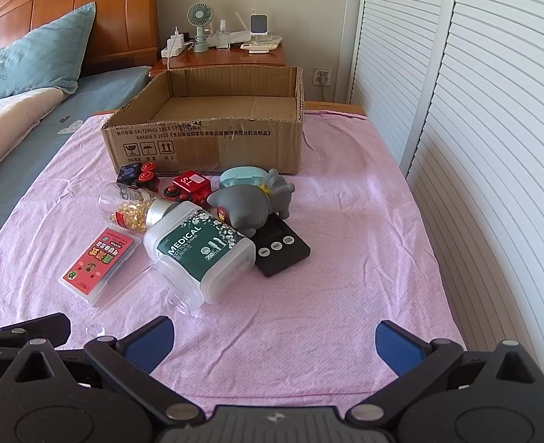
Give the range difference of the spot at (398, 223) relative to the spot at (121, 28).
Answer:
Just about -0.647 metres.
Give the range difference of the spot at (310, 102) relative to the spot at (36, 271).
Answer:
Just about 0.287 metres.
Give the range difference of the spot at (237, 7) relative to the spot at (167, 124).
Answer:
Just about 0.788 metres.
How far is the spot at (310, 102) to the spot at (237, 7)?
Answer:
My estimate is 0.930 metres.
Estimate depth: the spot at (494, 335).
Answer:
Depth: 0.395 metres.
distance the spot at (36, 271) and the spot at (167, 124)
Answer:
Somewhere around 0.230 metres.
